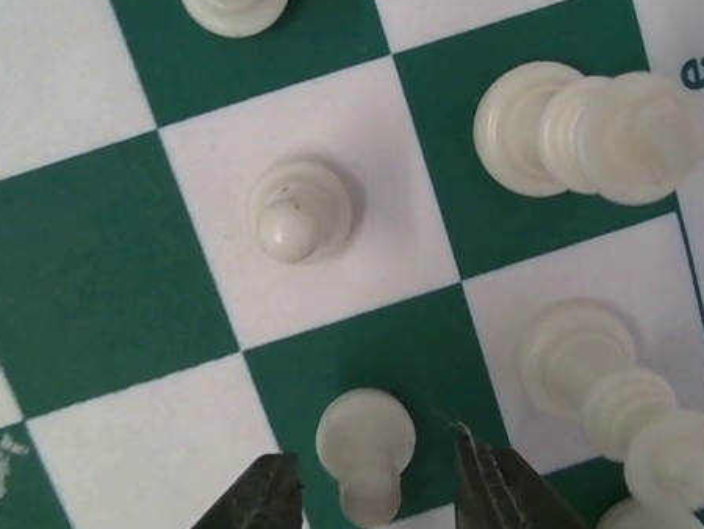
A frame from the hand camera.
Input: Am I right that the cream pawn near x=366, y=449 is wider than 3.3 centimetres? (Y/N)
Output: N.
